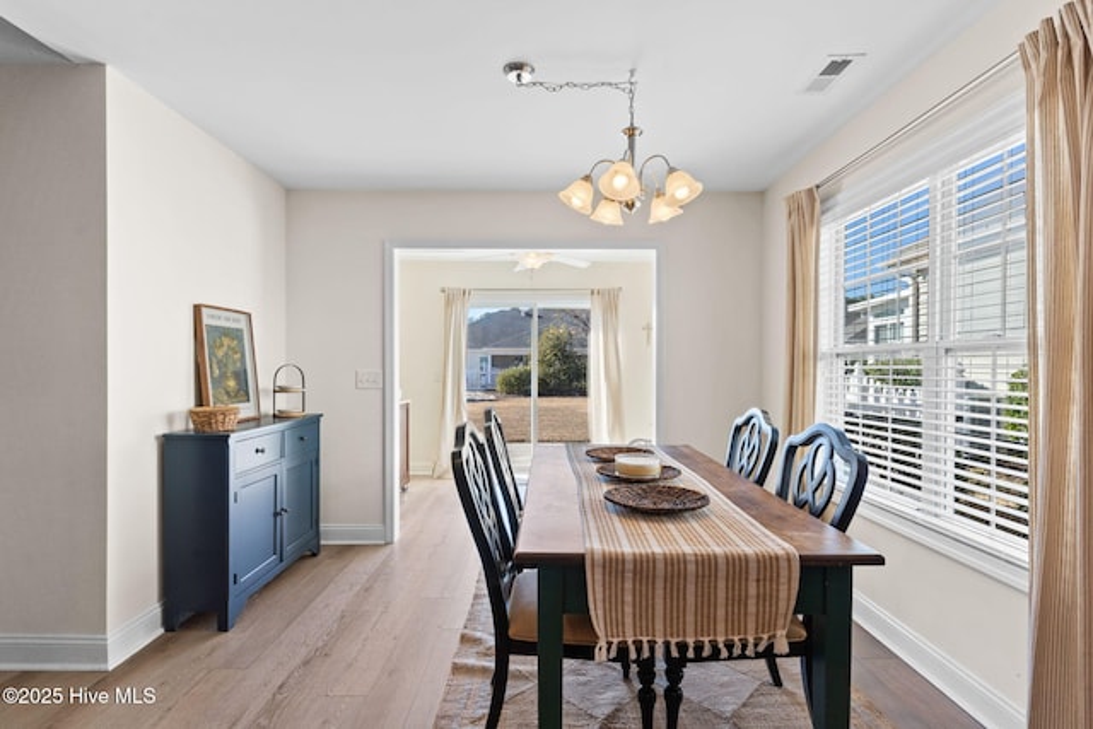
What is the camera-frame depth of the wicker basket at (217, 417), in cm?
274.2
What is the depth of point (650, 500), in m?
1.858
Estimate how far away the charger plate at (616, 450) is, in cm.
282.2
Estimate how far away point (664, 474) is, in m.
2.293
